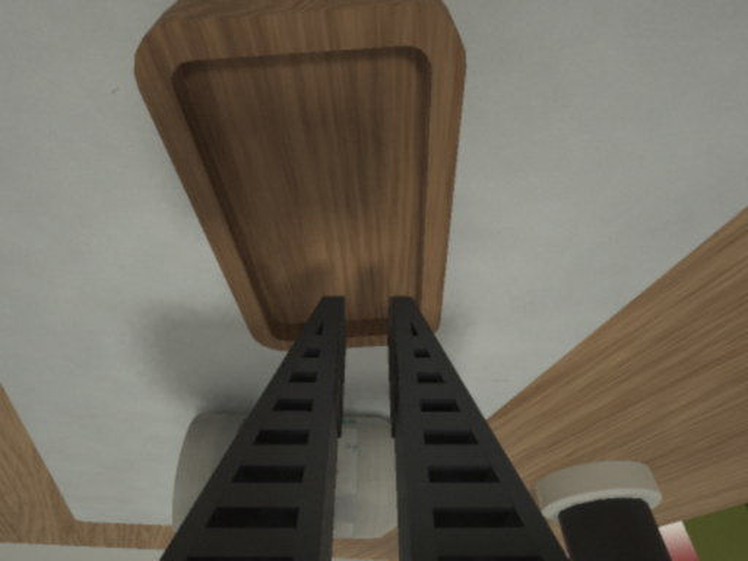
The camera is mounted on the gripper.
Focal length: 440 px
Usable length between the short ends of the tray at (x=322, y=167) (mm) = 102
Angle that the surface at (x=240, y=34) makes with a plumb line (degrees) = 90
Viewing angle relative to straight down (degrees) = 48
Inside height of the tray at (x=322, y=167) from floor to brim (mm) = 8
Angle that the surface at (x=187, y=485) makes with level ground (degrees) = 62
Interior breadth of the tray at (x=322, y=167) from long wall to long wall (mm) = 55
